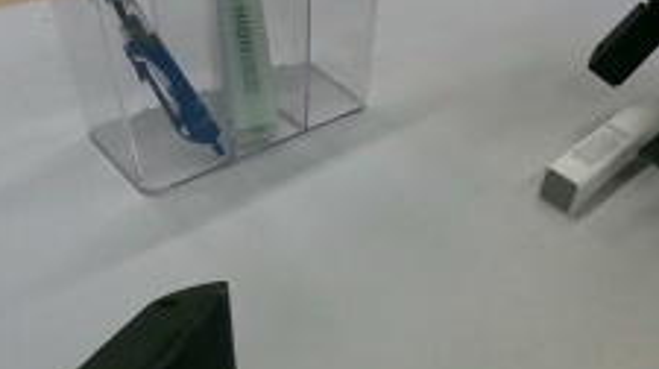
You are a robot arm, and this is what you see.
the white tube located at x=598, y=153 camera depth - 30.2 centimetres
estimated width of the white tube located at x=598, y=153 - 2.3 centimetres
